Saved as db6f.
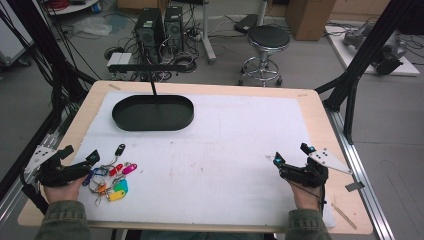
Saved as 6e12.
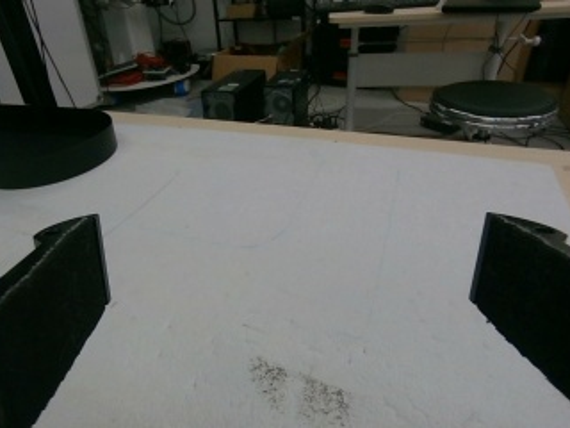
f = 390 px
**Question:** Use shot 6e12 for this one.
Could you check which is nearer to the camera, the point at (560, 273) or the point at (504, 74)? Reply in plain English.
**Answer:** The point at (560, 273), by the look of it.

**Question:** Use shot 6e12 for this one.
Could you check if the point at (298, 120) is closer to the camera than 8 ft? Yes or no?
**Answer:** yes

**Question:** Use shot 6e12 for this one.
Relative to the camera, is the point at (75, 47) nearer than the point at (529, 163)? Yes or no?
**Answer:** no

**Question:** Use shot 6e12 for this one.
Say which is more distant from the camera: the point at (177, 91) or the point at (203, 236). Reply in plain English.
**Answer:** I'd go with the point at (177, 91).

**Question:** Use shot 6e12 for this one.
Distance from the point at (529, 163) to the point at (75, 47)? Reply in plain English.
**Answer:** I get 7.7 ft.

